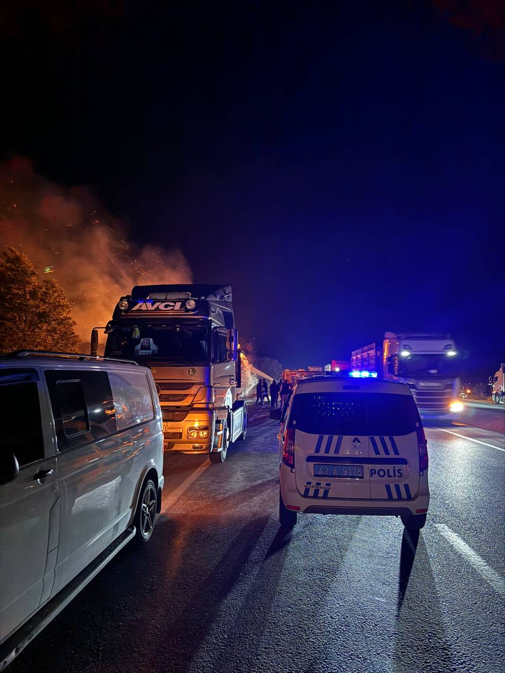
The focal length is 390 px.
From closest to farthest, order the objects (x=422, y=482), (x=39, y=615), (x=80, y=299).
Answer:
(x=39, y=615)
(x=422, y=482)
(x=80, y=299)

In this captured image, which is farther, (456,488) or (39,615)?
(456,488)

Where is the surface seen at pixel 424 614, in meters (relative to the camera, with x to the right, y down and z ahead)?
(1.37, 2.20, 3.07)

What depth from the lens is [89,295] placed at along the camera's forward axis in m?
51.5

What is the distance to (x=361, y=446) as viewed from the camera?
435 centimetres

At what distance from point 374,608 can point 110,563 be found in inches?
100

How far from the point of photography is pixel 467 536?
466cm

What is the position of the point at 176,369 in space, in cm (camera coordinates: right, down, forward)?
(-154, 68, 783)

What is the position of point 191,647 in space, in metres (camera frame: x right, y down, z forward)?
(-0.42, 2.15, 2.67)

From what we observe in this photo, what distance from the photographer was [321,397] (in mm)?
4699

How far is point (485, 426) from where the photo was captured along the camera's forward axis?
15.8 meters

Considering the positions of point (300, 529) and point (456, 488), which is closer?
point (300, 529)

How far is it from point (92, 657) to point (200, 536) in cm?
209

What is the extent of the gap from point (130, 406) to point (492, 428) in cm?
1552

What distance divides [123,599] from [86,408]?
162 cm

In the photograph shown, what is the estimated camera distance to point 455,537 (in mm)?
4641

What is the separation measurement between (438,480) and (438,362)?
34.7ft

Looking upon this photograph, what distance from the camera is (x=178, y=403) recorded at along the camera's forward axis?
25.2 feet

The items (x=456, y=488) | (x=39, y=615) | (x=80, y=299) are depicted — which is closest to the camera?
(x=39, y=615)

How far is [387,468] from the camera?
425 cm

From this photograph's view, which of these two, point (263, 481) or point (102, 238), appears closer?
point (263, 481)

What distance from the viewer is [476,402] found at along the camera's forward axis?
127ft

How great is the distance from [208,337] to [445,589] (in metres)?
5.90
